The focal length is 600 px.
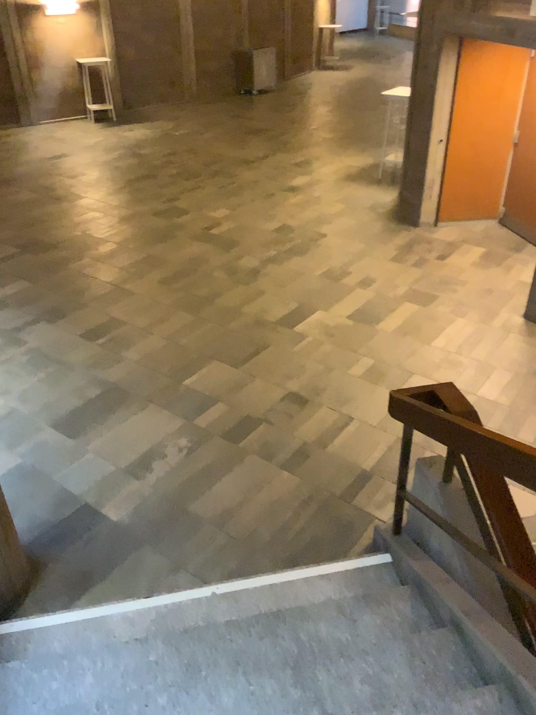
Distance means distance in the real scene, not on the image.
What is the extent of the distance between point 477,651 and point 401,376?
8.38ft

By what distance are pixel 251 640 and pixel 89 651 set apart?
0.67 metres

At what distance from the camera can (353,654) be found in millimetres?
2322

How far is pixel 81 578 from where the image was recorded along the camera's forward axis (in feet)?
10.1

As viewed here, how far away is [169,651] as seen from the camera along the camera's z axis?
2.46 m

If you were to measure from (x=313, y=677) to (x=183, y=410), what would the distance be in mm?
2359

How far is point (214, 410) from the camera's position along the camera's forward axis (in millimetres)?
4296

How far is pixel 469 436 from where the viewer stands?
6.89 feet

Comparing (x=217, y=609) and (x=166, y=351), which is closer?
(x=217, y=609)

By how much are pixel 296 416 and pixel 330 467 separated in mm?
549

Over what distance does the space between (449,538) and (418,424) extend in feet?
2.35

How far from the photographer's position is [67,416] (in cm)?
425

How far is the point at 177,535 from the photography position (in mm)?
3328

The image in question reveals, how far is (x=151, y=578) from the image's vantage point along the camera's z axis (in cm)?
305

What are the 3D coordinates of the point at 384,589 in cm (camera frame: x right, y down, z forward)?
(53, 106, 277)

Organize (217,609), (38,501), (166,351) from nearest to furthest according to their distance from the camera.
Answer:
(217,609) → (38,501) → (166,351)

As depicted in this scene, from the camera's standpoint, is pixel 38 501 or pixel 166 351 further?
pixel 166 351

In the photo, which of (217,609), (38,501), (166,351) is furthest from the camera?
(166,351)

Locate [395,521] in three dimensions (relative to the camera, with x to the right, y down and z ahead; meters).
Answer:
(0.64, 0.82, 3.02)

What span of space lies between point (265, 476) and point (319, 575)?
35.3 inches

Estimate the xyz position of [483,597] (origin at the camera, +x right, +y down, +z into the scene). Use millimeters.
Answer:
(909, 1014, 2550)

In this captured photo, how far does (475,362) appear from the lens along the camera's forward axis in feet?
15.7
